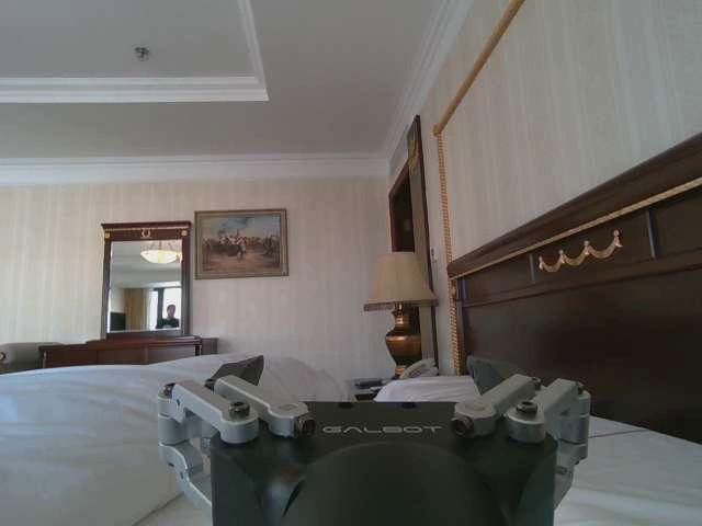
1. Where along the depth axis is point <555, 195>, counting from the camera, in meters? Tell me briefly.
1.25 metres from the camera.
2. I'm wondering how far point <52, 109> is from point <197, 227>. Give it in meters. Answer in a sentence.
The distance is about 1.32 metres.
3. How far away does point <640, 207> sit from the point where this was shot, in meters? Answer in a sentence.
I'd estimate 0.86 metres.
